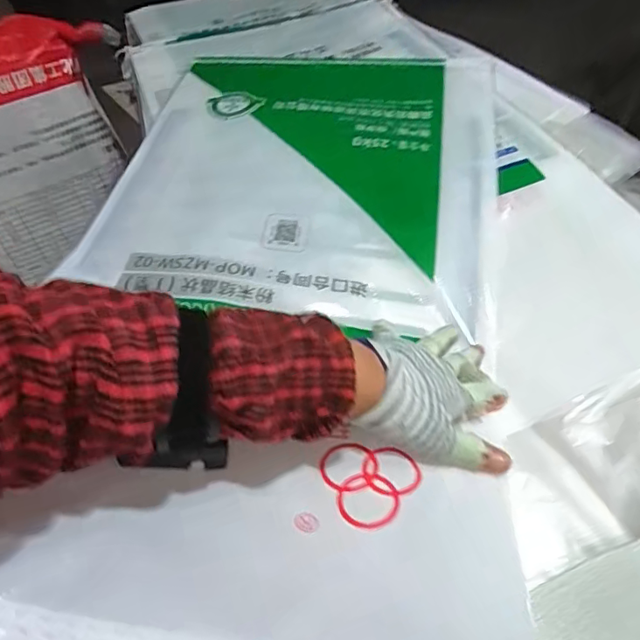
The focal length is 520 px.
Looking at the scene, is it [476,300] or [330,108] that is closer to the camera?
[476,300]

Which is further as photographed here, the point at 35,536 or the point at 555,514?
the point at 555,514

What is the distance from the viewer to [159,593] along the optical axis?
26.3 centimetres

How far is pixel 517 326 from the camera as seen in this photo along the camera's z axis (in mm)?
483

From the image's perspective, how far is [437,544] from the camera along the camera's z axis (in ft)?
1.034

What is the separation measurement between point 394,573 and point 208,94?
0.622 metres

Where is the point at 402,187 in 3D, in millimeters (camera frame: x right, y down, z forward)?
(91, -147, 577)

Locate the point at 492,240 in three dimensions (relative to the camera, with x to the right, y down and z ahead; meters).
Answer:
(0.177, -0.082, 0.533)

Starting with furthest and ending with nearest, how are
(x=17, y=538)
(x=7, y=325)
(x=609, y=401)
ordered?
(x=609, y=401) > (x=17, y=538) > (x=7, y=325)

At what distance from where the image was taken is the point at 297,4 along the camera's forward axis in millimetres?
1047

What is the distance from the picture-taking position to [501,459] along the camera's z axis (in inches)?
14.23

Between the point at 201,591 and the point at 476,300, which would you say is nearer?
the point at 201,591

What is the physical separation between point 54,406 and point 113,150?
3.267 feet

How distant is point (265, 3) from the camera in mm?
1033

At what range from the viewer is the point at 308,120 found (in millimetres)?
658

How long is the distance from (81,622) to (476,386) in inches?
11.96

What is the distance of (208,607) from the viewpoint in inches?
10.19

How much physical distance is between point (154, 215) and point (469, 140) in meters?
0.364

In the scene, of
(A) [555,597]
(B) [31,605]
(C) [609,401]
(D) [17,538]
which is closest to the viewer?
(B) [31,605]

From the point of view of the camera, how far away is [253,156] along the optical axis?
596mm

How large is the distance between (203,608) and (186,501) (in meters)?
0.078

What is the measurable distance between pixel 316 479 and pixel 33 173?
97.6 centimetres

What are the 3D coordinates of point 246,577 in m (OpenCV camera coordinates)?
(-0.039, 0.138, 0.279)
